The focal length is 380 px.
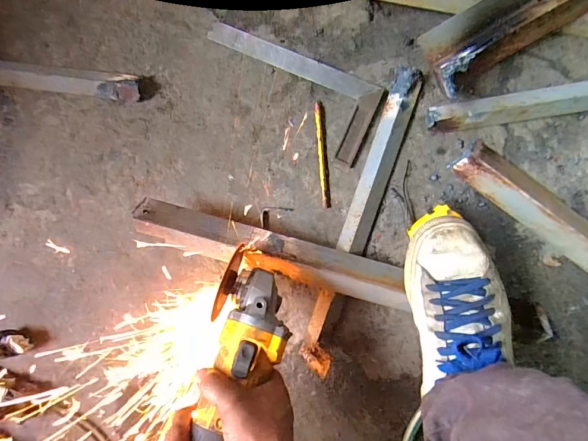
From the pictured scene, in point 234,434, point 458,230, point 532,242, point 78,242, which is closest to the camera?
point 234,434

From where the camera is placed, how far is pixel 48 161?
1.794 feet

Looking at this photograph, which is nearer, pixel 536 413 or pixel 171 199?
pixel 536 413

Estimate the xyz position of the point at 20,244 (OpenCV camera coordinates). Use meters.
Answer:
(-0.408, 0.036, 0.565)

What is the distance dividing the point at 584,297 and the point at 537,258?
0.079 meters

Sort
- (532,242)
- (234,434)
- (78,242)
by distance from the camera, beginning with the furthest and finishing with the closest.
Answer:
1. (78,242)
2. (532,242)
3. (234,434)

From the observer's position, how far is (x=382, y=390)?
523 millimetres

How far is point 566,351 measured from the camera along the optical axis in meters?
0.500

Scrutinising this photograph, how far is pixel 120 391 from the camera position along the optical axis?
500 mm

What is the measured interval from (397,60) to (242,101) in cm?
21.8

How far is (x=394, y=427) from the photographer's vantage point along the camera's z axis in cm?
52.5

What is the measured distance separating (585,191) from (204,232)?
49.4cm

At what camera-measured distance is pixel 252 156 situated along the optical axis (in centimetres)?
52.2

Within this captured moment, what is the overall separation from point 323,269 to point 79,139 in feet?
1.273

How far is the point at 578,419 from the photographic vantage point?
0.189 metres

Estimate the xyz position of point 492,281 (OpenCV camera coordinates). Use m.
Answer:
(0.219, 0.067, 0.418)

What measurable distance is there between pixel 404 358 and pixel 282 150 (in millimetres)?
330

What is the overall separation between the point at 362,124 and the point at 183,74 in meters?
0.257

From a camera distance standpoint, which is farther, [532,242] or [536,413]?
[532,242]

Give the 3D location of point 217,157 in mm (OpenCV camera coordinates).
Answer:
(-107, -88, 525)

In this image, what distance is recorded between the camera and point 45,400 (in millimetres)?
439

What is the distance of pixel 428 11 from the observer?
0.517 meters
